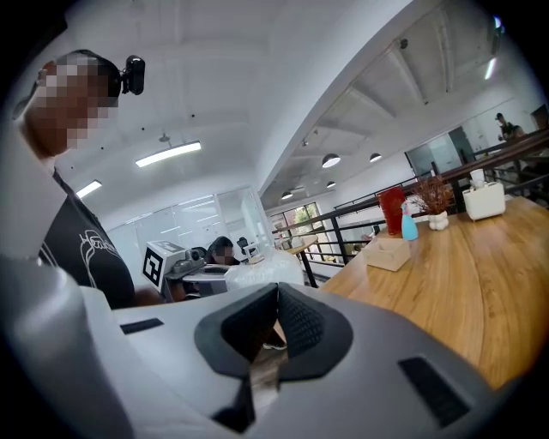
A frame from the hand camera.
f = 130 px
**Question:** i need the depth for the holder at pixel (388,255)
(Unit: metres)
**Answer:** About 0.386 m.

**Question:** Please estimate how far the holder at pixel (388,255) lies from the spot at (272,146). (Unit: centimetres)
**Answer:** About 251.6 cm.

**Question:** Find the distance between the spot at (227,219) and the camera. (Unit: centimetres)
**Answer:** About 329.6 cm.

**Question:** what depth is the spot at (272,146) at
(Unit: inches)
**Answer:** About 90.8 in.

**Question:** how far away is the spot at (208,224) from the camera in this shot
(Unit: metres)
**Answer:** About 3.009 m.

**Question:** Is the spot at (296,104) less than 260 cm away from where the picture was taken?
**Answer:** Yes.

